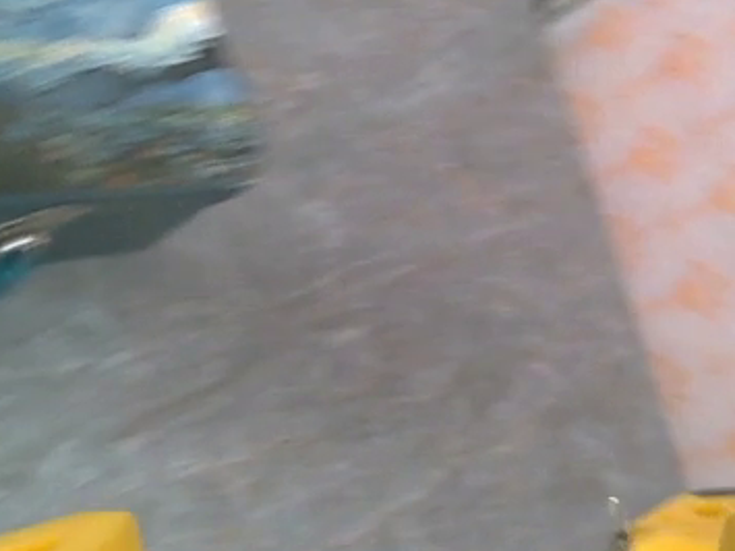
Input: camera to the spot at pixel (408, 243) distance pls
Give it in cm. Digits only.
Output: 49.9
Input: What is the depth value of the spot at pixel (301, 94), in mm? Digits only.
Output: 473
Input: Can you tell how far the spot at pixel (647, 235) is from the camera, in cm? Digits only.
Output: 77.4
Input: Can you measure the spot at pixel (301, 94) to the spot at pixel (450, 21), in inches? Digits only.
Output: 8.6
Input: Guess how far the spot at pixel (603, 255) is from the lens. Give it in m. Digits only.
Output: 0.688
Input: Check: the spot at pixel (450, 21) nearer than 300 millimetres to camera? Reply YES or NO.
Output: NO
